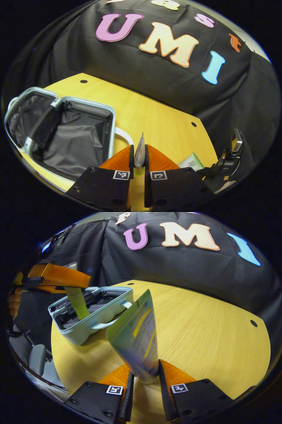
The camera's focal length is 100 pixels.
Q1. For the log: distance between the spot at pixel (162, 253) and the worktop located at (208, 323)?
A1. 575 millimeters

Q2. Could you check which is nearer to the camera, the worktop located at (208, 323) or the spot at pixel (183, 260)?
A2. the worktop located at (208, 323)

Q3. how much farther is the spot at pixel (162, 253) compared to the suitcase located at (90, 330)
A3. 231 millimeters

